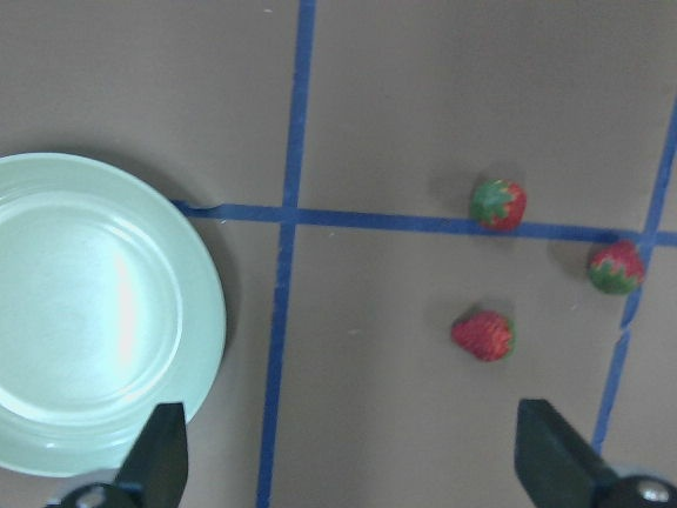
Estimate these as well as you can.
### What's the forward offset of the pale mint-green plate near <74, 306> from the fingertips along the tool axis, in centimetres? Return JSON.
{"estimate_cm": 17.9}

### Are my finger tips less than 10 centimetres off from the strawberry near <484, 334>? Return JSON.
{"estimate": false}

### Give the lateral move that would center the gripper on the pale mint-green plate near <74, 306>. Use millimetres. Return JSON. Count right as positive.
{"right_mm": -162}

